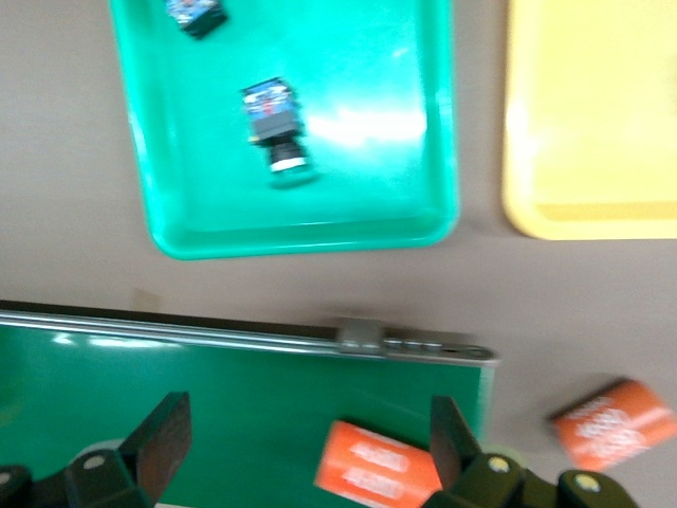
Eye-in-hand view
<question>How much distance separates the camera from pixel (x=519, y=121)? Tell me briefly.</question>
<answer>Depth: 29.9 cm.</answer>
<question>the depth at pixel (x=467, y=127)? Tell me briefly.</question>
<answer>Estimated at 32.0 cm.</answer>
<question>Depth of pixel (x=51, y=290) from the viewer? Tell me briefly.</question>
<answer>The depth is 39.4 cm.</answer>
